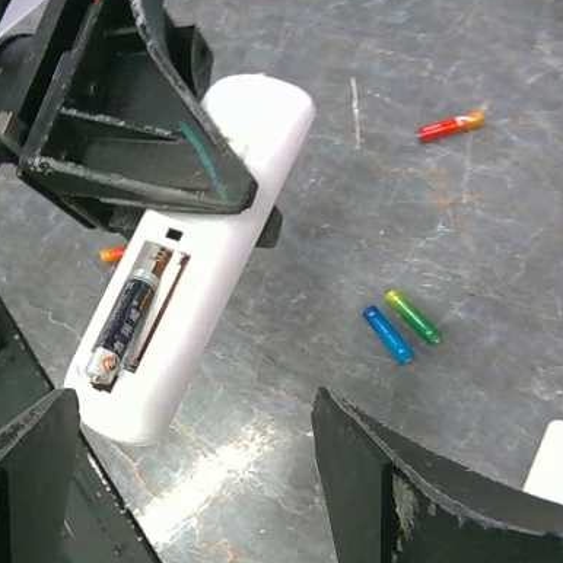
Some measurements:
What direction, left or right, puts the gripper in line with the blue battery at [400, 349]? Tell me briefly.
Right.
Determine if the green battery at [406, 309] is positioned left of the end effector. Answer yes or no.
No.
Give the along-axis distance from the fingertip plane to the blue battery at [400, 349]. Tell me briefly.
About 13.3 cm.
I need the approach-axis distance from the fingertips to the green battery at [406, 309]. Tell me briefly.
15.8 cm.
